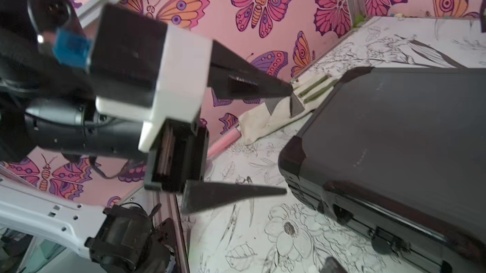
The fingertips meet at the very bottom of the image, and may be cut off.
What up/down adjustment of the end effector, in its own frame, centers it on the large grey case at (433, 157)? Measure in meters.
The gripper's vertical error to the large grey case at (433, 157), expressed in its own frame, is 0.030 m down.
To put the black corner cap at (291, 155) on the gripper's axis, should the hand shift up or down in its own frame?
To aim directly at the black corner cap at (291, 155), the end effector must shift, in its own frame, down.
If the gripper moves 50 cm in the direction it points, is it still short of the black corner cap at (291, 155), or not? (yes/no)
No
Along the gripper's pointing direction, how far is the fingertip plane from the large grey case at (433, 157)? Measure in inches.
I'd say 5.5 in.
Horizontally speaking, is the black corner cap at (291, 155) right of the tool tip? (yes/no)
Yes
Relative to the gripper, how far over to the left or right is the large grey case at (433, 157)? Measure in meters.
Roughly 0.189 m to the right for the large grey case at (433, 157).
